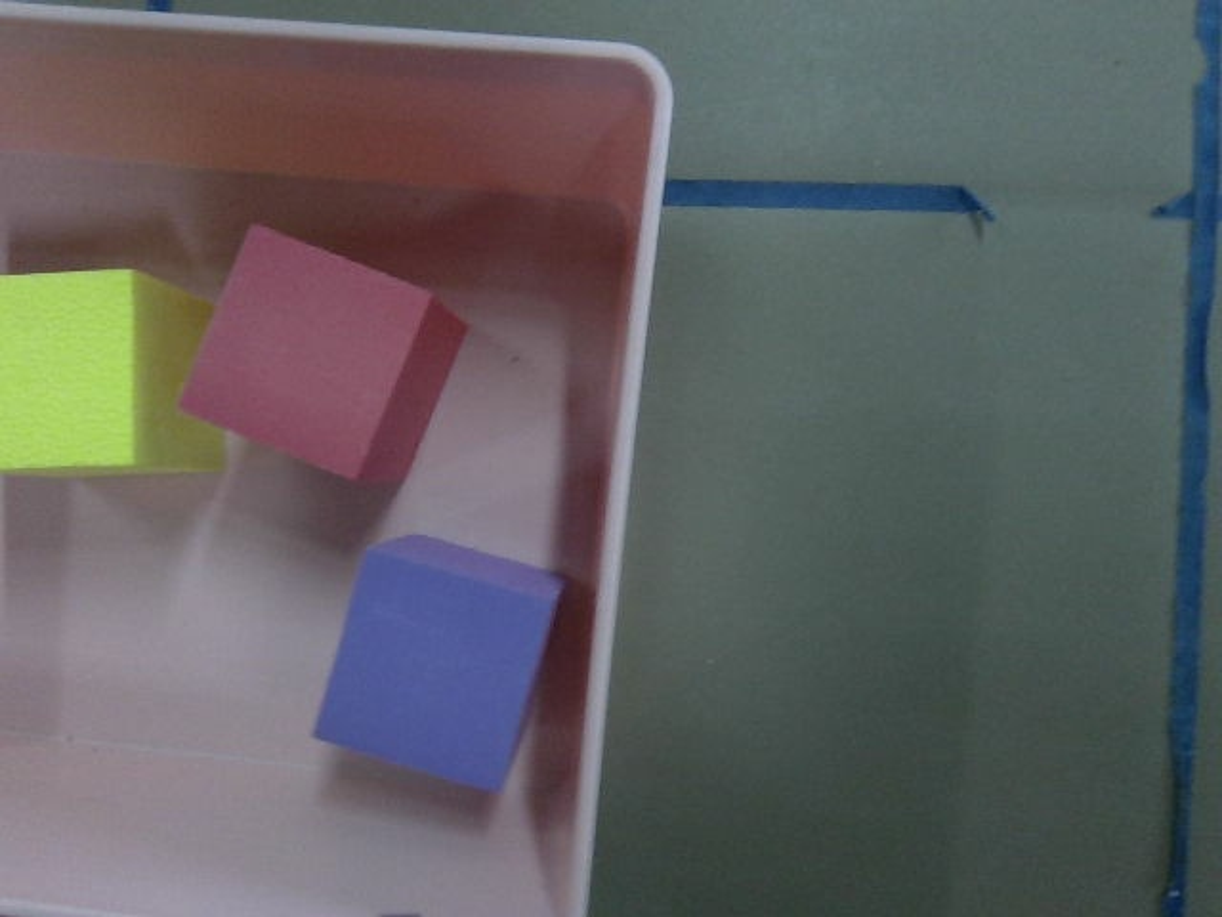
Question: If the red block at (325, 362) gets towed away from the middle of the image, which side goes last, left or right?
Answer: right

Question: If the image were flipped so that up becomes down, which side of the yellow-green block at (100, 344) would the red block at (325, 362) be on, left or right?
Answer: right

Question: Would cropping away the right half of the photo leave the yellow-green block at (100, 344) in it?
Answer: yes

